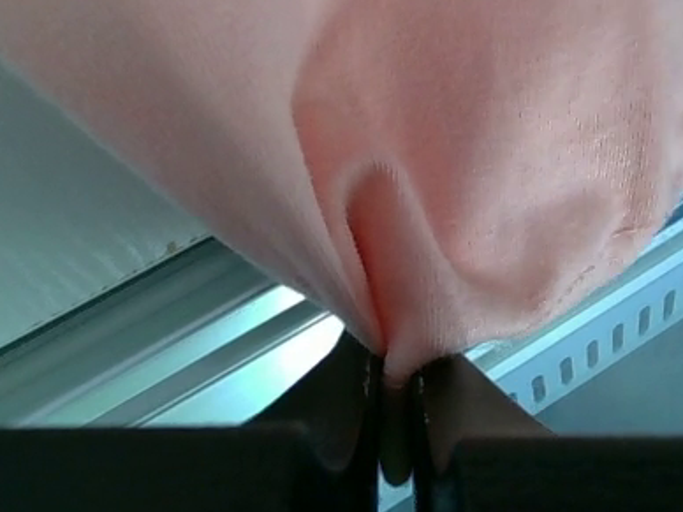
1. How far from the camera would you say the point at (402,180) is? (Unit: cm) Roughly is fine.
~11 centimeters
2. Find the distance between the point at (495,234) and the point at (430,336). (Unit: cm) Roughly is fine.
~2 centimeters
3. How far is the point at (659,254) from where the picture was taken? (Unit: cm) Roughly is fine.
~21 centimeters
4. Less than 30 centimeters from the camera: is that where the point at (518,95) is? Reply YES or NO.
YES
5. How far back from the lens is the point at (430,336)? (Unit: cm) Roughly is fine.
~11 centimeters
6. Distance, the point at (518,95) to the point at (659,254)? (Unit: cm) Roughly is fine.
~13 centimeters
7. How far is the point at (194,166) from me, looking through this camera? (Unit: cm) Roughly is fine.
~10 centimeters
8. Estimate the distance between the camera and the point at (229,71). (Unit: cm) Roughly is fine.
~9 centimeters
